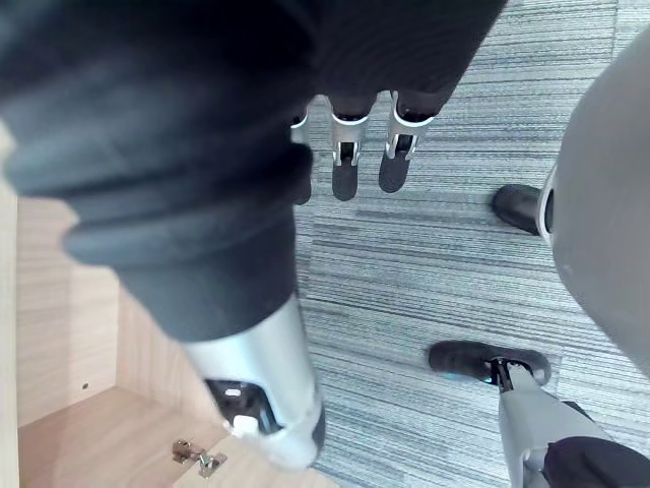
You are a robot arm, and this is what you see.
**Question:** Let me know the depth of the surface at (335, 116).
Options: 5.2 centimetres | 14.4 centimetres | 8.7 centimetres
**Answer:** 14.4 centimetres

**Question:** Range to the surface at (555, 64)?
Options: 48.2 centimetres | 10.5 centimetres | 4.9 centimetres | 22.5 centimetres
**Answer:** 48.2 centimetres

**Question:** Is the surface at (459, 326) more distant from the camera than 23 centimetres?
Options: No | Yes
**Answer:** Yes

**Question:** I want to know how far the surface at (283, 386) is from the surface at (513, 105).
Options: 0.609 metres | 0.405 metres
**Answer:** 0.609 metres

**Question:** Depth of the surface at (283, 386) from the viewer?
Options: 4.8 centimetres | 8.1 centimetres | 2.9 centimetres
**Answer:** 8.1 centimetres

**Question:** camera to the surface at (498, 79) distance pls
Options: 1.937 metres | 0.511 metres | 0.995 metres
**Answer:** 0.511 metres

